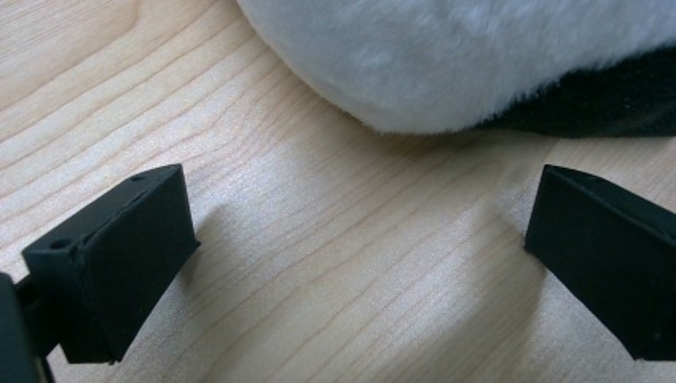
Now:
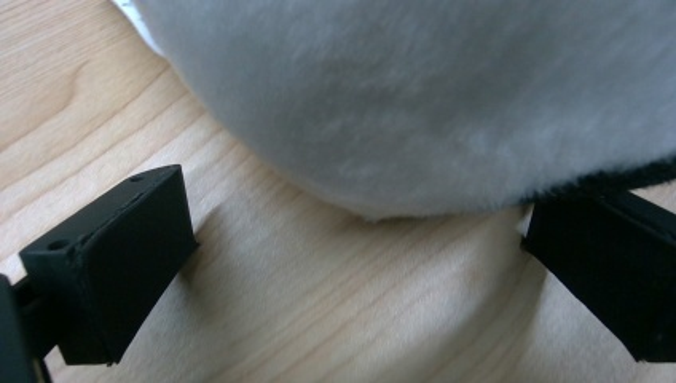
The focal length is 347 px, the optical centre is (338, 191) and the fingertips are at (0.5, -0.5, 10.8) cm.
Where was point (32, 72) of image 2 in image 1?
[100, 0]
